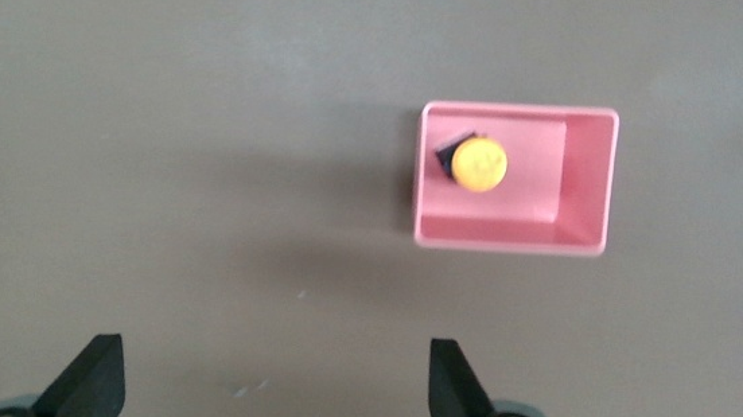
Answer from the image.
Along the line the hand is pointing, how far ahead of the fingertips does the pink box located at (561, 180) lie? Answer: About 293 mm.
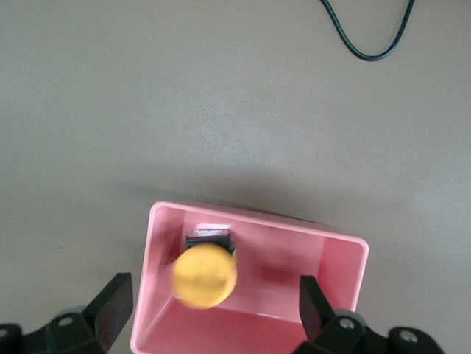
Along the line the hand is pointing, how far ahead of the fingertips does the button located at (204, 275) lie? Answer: About 16 mm.
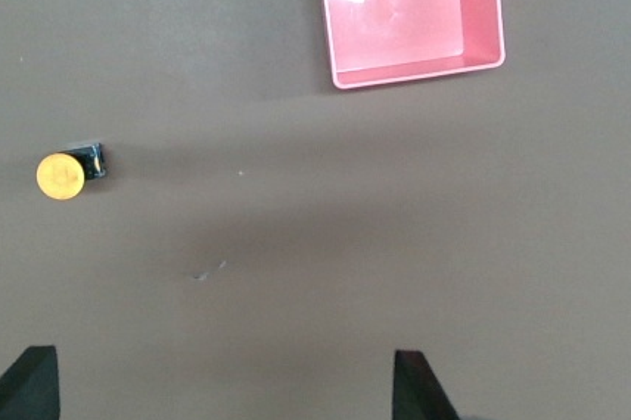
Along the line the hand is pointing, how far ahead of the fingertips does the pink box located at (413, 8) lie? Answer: About 383 mm.
